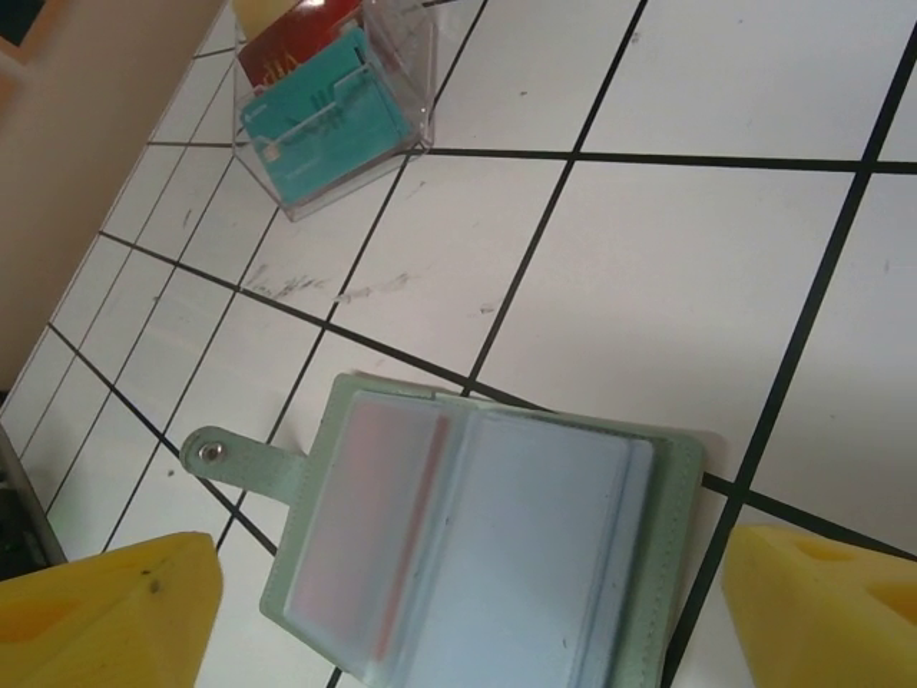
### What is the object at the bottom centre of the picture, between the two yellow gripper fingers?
It is a pale green card holder with clear plastic sleeves.

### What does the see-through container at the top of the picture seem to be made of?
Clear plastic

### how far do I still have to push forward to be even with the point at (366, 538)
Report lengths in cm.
8.7 cm ahead.

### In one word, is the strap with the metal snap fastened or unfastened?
Unfastened

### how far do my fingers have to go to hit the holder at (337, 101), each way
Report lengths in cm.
6.2 cm to the left, 5.8 cm up and 23.5 cm forward to reach the holder at (337, 101).

